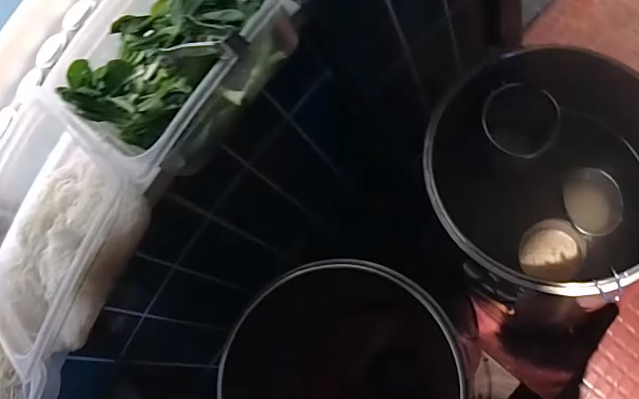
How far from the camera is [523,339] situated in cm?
101.0

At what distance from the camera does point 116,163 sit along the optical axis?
1.591 feet

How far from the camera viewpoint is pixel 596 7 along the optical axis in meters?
1.532

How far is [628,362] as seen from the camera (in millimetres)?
1103

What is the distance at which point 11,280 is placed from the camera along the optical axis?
58.6 centimetres

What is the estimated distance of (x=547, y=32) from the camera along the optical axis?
146.3cm
